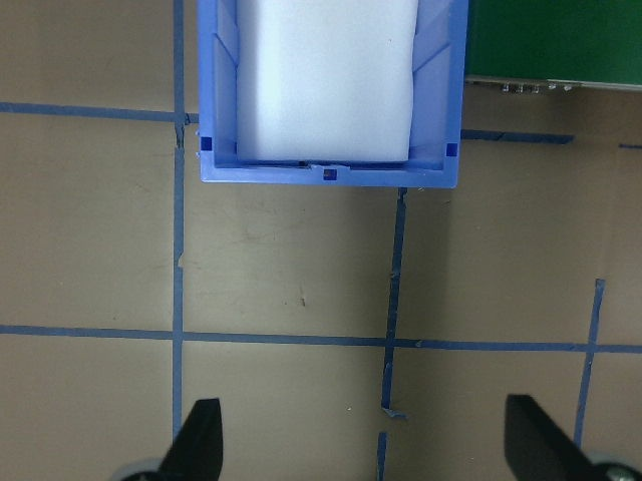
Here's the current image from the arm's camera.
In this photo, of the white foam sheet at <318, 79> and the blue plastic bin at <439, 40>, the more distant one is the white foam sheet.
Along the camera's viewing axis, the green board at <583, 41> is 417 millimetres out.
